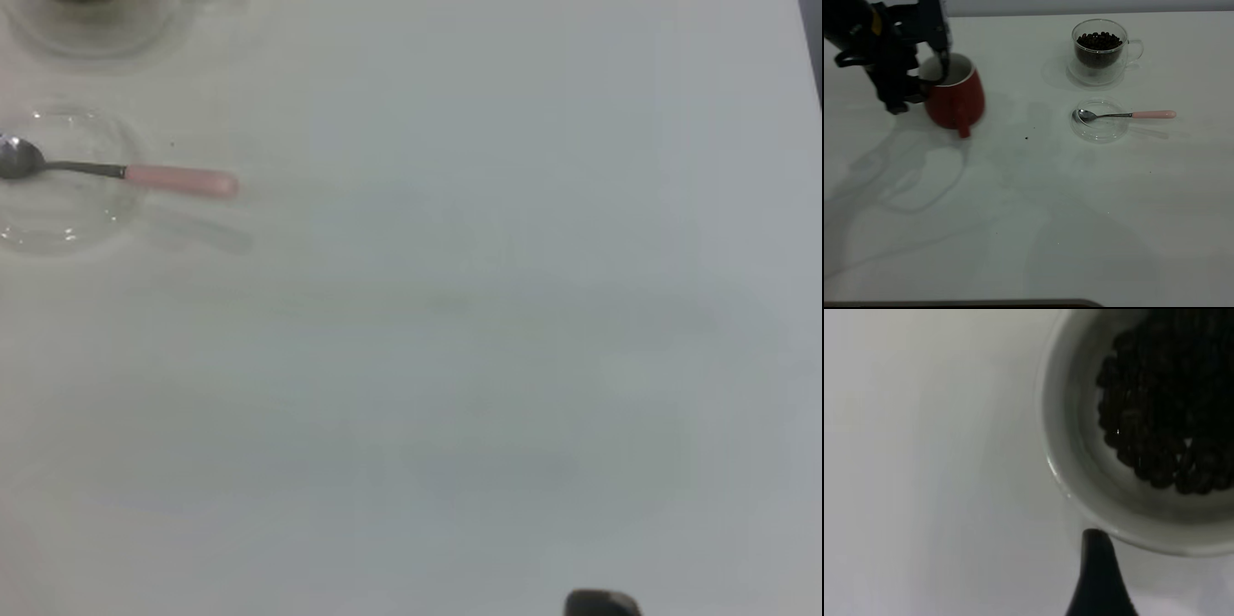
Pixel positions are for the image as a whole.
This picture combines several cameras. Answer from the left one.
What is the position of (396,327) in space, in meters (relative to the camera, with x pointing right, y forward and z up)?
(-0.007, 0.526, -0.010)

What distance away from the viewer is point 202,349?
1.687ft

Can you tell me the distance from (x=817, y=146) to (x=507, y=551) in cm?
28.3

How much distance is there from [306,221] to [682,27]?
0.806 feet

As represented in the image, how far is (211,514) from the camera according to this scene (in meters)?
0.47

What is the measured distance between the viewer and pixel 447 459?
19.38 inches

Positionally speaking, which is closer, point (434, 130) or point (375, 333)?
point (375, 333)

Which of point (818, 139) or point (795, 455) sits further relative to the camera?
point (818, 139)

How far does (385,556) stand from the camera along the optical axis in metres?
0.47

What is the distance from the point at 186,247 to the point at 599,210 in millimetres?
207

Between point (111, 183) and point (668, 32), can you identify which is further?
point (668, 32)

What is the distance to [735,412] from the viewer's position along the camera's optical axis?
0.51 meters

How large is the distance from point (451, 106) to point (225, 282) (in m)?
0.16

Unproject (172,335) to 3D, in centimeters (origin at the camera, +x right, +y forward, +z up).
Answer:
(-11.0, 51.8, -1.3)

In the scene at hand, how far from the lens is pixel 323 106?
0.59 metres

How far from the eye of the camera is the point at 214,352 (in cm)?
51.5

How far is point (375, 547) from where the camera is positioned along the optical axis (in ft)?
1.54
